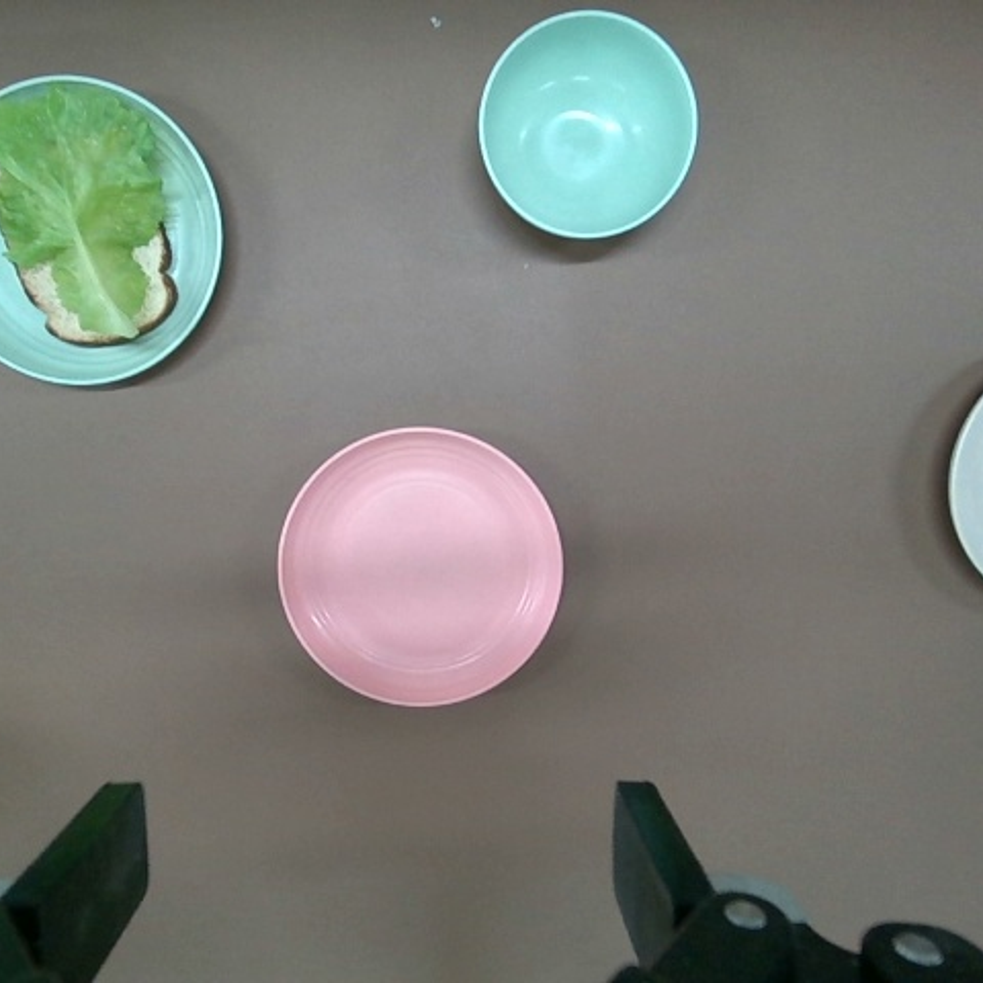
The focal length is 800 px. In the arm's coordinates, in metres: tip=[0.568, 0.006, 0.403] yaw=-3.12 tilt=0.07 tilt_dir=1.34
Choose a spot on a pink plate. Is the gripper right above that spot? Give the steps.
Pink plate: at (418, 566)
Where the gripper would land: (428, 497)
Error right in the image ≈ -0.008 m
Error up in the image ≈ -0.051 m
Image right, in the arm's axes = (cos(yaw), sin(yaw)) = (cos(-3.12), sin(-3.12)) = (-1.000, -0.022)
Image up, in the arm's axes = (-sin(yaw), cos(yaw)) = (0.022, -1.000)
Move = error right × image right + error up × image up = -0.008 × (-1.000, -0.022) + (-0.051) × (0.022, -1.000) = (0.007, 0.051) m
Target = tip + move = (0.568, 0.006) + (0.007, 0.051) = (0.575, 0.057) m
Distance to move = √(0.007² + 0.051²) = 0.051 m
Lined up (within 0.02 m)? 0.051 ≥ 0.02, so no
